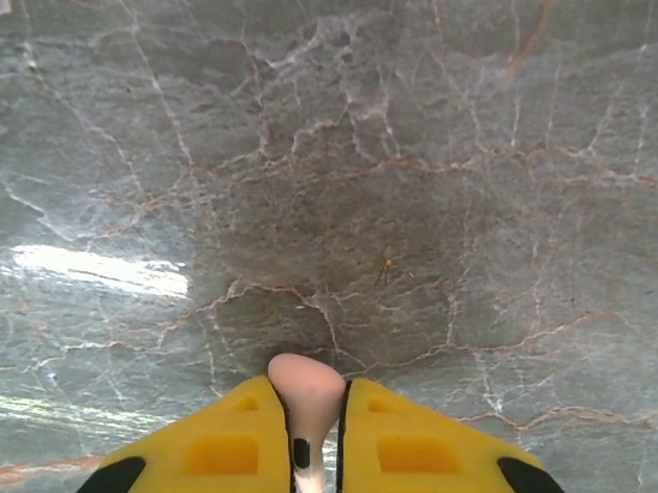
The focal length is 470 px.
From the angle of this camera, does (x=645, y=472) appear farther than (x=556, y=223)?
Yes

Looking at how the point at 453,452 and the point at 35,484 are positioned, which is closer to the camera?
the point at 453,452

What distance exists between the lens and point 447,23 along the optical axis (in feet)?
0.230

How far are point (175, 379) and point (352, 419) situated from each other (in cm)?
4.2

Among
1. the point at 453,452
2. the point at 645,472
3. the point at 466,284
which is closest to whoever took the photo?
the point at 453,452

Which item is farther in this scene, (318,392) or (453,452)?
(318,392)

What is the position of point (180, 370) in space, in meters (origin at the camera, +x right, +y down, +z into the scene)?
(-0.031, 0.025, 0.097)

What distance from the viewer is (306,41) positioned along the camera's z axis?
0.230ft

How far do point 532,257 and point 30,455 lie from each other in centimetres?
11.6

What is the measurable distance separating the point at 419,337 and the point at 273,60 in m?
0.060

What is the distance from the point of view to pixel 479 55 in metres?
0.073

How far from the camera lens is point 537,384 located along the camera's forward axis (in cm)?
10.3

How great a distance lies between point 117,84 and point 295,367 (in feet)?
0.195

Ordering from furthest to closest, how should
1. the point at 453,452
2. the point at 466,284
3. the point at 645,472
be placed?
the point at 645,472 > the point at 466,284 > the point at 453,452

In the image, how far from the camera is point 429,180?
8.1 centimetres

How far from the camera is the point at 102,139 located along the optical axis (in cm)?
7.5

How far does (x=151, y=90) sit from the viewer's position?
72mm

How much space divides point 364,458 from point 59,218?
0.064 meters

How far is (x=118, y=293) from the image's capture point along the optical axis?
0.289 ft

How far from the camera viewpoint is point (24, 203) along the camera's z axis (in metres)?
0.079

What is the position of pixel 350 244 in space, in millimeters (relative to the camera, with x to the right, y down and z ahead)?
(4, 0, 86)

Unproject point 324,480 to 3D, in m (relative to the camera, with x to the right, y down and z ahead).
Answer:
(-0.001, 0.049, 0.100)
